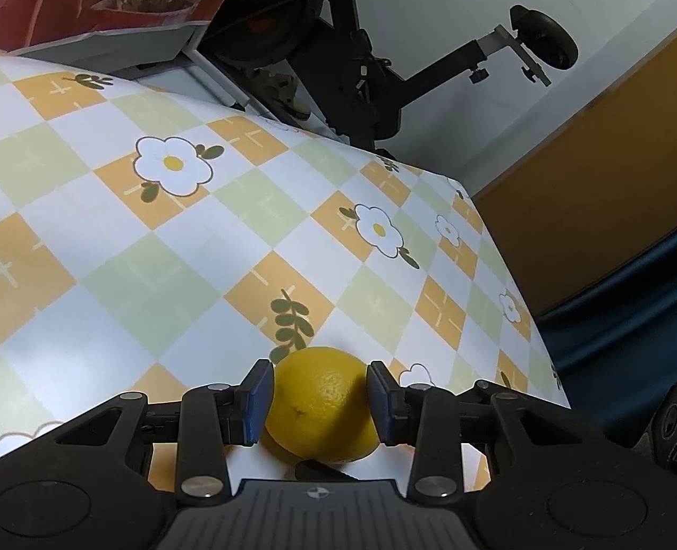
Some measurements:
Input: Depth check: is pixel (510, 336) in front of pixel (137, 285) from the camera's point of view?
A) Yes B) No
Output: B
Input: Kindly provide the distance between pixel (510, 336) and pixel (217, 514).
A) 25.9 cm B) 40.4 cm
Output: B
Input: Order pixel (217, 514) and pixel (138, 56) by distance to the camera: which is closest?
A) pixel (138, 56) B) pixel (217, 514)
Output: B
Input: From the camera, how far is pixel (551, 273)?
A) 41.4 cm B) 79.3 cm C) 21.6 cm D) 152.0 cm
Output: B
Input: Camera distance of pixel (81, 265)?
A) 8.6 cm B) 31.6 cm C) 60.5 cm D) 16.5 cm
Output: D
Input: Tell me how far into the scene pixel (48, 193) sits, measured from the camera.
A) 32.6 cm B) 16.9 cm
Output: B
